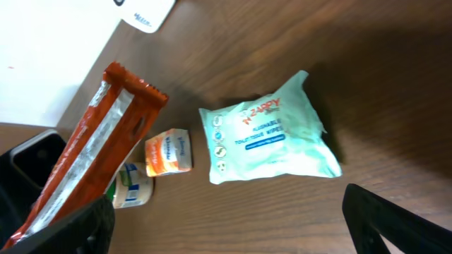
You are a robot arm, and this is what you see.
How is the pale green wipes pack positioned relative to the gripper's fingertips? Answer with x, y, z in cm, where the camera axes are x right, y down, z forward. (3.5, -2.0, 9.4)
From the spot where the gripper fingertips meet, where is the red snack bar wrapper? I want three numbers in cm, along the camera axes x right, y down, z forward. (-6.3, -5.0, 5.6)
